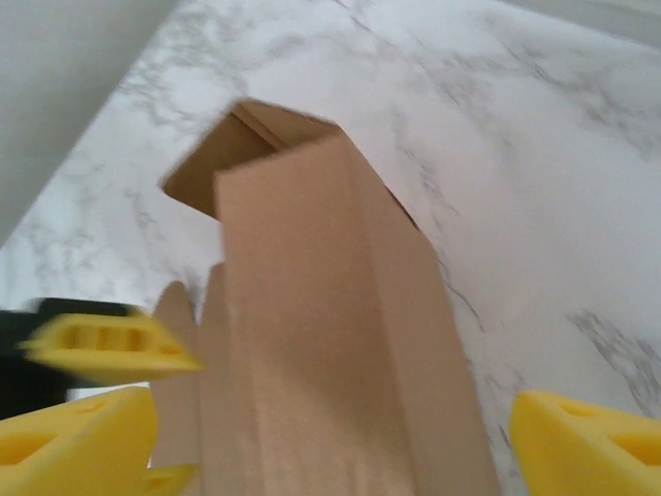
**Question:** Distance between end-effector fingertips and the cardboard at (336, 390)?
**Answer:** ~2.2 cm

